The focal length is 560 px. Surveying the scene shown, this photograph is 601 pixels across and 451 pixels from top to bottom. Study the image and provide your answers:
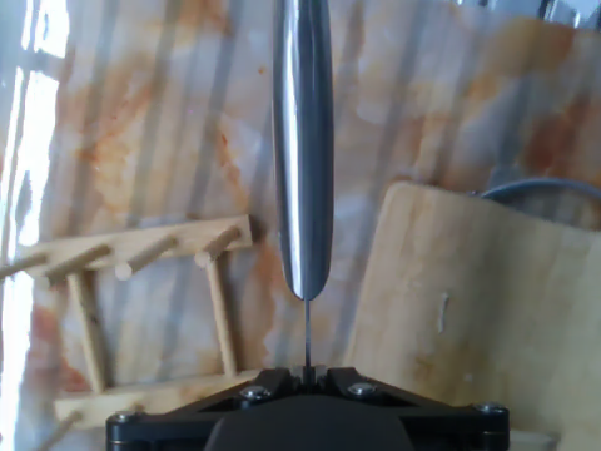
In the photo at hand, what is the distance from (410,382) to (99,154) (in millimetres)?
265

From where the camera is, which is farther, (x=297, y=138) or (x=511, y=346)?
(x=511, y=346)

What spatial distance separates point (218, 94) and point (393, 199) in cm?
13.8

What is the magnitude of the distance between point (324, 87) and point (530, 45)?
0.926ft

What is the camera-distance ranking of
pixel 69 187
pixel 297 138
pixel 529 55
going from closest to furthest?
pixel 297 138 → pixel 529 55 → pixel 69 187

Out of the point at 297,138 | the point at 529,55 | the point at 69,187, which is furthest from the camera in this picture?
the point at 69,187

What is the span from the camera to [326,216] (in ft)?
0.508

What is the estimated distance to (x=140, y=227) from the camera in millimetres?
399

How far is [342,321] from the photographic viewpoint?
40.4 cm

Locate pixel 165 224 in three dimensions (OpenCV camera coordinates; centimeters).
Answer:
(-9.4, 0.0, 39.8)

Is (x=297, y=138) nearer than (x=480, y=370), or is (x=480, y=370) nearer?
(x=297, y=138)

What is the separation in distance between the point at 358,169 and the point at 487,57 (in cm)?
11.3

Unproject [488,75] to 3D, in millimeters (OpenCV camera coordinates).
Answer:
(126, -100, 375)

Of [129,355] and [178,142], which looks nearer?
[178,142]

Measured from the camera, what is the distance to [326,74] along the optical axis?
0.477ft

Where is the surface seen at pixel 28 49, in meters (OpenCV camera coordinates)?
(-0.181, -0.117, 0.383)

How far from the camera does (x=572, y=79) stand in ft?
1.226

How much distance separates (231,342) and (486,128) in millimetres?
231

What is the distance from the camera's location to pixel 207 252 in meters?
0.321

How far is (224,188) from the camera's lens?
0.393 metres

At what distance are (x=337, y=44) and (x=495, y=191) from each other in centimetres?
14.6

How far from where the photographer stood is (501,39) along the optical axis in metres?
0.372

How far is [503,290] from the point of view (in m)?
0.378
